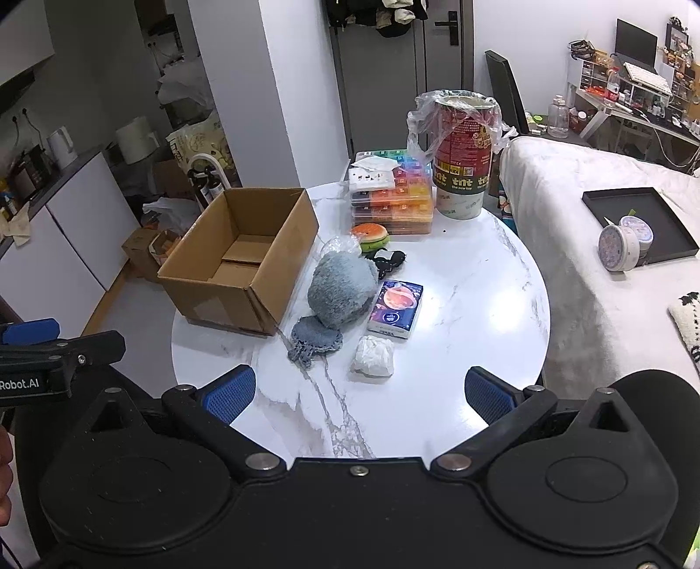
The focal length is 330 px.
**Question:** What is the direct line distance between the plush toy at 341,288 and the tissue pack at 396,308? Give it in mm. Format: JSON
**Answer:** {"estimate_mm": 76}

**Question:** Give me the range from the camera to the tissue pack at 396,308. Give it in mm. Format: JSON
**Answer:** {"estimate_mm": 399}

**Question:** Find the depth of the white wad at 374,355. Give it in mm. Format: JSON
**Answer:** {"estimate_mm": 353}

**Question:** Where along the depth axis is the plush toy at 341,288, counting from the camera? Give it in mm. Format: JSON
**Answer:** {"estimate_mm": 367}

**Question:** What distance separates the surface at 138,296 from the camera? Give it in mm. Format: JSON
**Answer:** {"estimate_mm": 1538}

